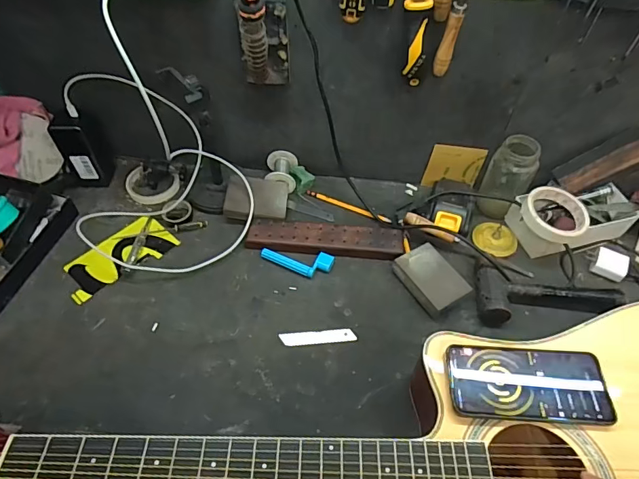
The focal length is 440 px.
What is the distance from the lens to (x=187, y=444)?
1.427ft

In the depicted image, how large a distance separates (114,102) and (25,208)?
0.228m

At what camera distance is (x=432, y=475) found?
0.414 m

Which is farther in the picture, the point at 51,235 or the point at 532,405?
the point at 51,235

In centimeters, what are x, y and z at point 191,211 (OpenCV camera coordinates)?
(-21.5, -4.7, 74.4)

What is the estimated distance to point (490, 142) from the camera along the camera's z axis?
0.710m

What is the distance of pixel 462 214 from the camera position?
2.331 feet

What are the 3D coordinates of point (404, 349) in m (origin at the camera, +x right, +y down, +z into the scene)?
(0.119, 0.153, 0.618)

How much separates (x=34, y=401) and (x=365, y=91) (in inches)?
24.38

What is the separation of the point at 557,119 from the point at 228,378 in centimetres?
60.7

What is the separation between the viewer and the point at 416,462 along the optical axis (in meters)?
0.421

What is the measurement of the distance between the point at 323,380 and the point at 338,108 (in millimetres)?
414

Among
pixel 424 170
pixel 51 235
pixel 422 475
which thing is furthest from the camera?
pixel 424 170

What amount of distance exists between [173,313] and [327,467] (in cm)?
32.7

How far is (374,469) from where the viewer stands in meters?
0.418

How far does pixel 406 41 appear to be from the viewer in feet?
1.923

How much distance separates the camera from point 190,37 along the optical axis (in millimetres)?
613

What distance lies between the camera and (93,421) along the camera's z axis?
0.545 meters

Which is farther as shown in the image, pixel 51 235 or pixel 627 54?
pixel 51 235

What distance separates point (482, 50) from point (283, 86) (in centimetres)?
28.7

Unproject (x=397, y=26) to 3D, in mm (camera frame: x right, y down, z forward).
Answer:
(104, -282, 587)

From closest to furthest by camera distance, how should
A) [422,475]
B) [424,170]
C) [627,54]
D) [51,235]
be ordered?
[422,475] < [627,54] < [51,235] < [424,170]

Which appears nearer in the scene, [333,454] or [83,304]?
[333,454]
